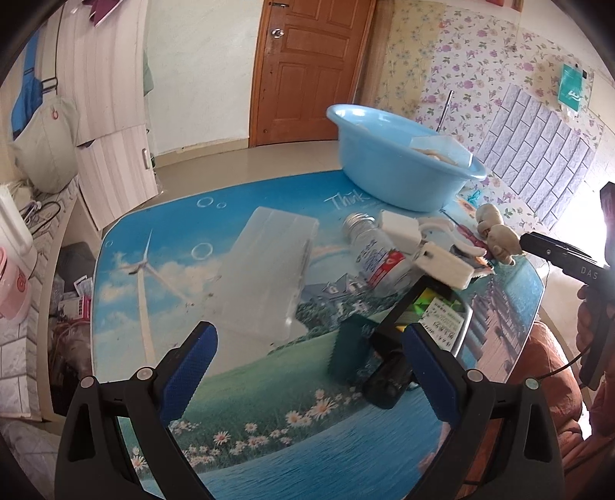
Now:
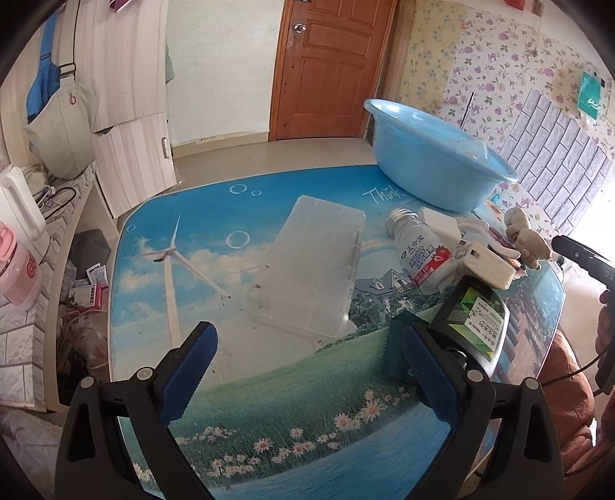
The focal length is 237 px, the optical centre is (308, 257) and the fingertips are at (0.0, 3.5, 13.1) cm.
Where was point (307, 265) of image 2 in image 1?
[255, 274]
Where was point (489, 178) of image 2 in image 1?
[454, 177]
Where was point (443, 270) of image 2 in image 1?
[396, 272]
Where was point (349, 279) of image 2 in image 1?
[294, 286]
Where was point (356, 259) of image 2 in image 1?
[304, 266]
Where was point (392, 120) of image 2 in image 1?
[352, 127]
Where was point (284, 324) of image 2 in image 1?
[239, 329]
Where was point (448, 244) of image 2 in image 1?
[406, 246]
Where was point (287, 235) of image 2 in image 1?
[241, 246]
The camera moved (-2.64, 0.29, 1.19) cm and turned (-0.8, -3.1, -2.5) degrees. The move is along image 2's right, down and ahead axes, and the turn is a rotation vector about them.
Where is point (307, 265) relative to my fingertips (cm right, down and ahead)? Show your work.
In image 1: (255, 274)
Lens distortion: small
With the camera's turn undone = (255, 274) rotated by (0.8, 3.1, 2.5) degrees = (268, 268)
Disparity in x = 268 - 307 = -39 px
Pixels from centre = 268 - 308 = -40 px
Depth = (focal length * move right - pixels from centre * move ahead) / disparity = (237 * (-2.64) - (-40) * 1.19) / (-39) = (-625.68 - (-47.6)) / (-39) = -578.08 / (-39) = 14.8 cm
Right of the camera = (x - centre x) * depth / focal length = (307 - 308) * 14.8 / 237 = -0.1 cm
Down from the camera = (y - centre y) * depth / focal length = (265 - 257) * 14.8 / 237 = 0.5 cm
From the fingertips = (right, down, depth) - fingertips = (-0.1, 0.5, 14.8) - (0.0, 3.5, 13.1) = (-0.1, -3.0, 1.7) cm
Is that point where the fingertips would close? no
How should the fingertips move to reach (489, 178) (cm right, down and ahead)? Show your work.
In image 1: (454, 177)
Lens distortion: too large to triangulate
Depth ≈ 19.8 cm
Right of the camera ≈ 20.3 cm
Down from the camera ≈ -9.0 cm
From the fingertips = (right, down, depth) - fingertips = (20.3, -9.0, 19.8) - (0.0, 3.5, 13.1) = (20.3, -12.5, 6.7) cm
Is that point where the fingertips would close? no
